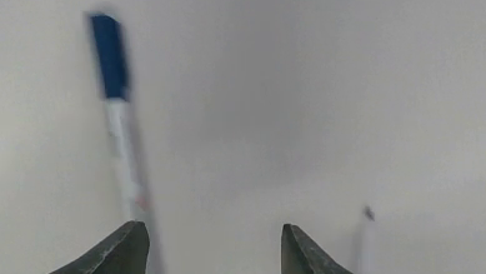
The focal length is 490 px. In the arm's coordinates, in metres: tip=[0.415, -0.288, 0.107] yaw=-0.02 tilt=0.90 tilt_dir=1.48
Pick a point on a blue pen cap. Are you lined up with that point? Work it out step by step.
Blue pen cap: pixel (108, 39)
Spot straight below the gripper: (224, 218)
Gap right in the image ≈ -0.057 m
Gap up in the image ≈ 0.087 m
Image right, in the arm's axes = (cos(yaw), sin(yaw)) = (cos(-0.02), sin(-0.02)) = (1.000, -0.020)
Image up, in the arm's axes = (-sin(yaw), cos(yaw)) = (0.020, 1.000)
Move = gap right × image right + gap up × image up = -0.057 × (1.000, -0.020) + 0.087 × (0.020, 1.000) = (-0.055, 0.088) m
New position = tip + move = (0.415, -0.288) + (-0.055, 0.088) = (0.360, -0.200) m
Distance to move = √((-0.055)² + 0.088²) = 0.104 m
Lined up (within 0.02 m)? 0.104 ≥ 0.02, so no
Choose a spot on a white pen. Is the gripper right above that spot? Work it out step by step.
White pen: pixel (114, 74)
Spot straight below the gripper: (224, 218)
Gap right in the image ≈ -0.053 m
Gap up in the image ≈ 0.070 m
Image right, in the arm's axes = (cos(yaw), sin(yaw)) = (cos(-0.02), sin(-0.02)) = (1.000, -0.020)
Image up, in the arm's axes = (-sin(yaw), cos(yaw)) = (0.020, 1.000)
Move = gap right × image right + gap up × image up = -0.053 × (1.000, -0.020) + 0.070 × (0.020, 1.000) = (-0.052, 0.071) m
New position = tip + move = (0.415, -0.288) + (-0.052, 0.071) = (0.363, -0.217) m
Distance to move = √((-0.052)² + 0.071²) = 0.088 m
Lined up (within 0.02 m)? 0.088 ≥ 0.02, so no
